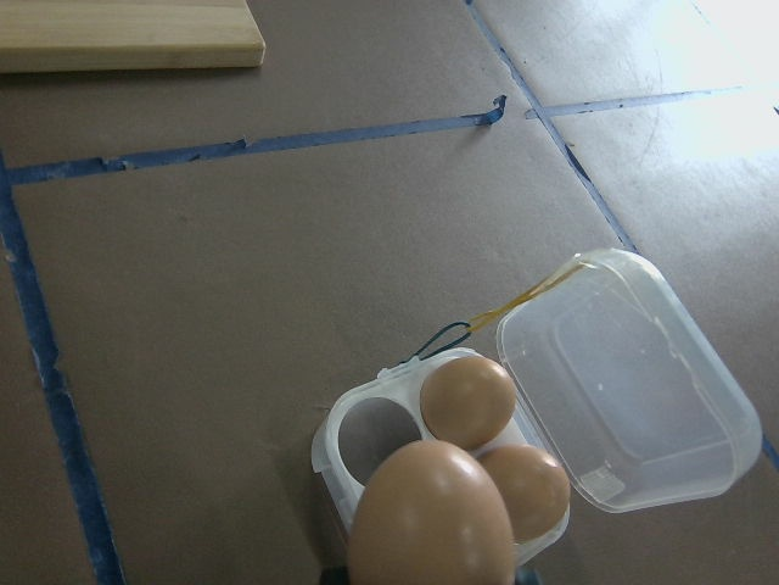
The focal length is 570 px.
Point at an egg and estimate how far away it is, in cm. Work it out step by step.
Location: (431, 524)
Opposite edges: (356, 512), (505, 512)
Span in the image = 505 - 356 = 149 px
True span ~ 4.0 cm
Distance = focal length * true span / span in the image = 570 * 4.0 / 149 = 15.3 cm
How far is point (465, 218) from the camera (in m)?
0.39
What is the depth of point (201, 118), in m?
0.34
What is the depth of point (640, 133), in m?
0.54
